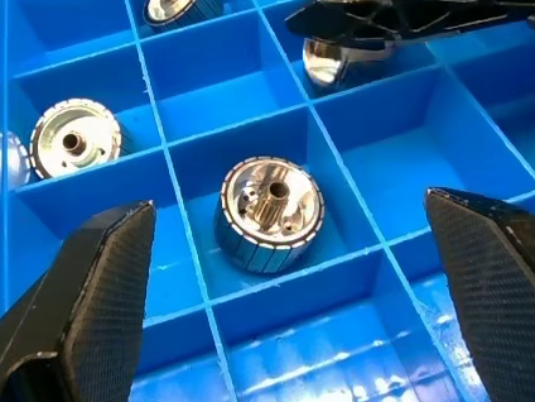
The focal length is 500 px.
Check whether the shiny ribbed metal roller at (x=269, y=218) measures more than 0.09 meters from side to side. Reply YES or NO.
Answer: NO.
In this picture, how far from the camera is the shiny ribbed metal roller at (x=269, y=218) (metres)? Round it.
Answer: 0.17
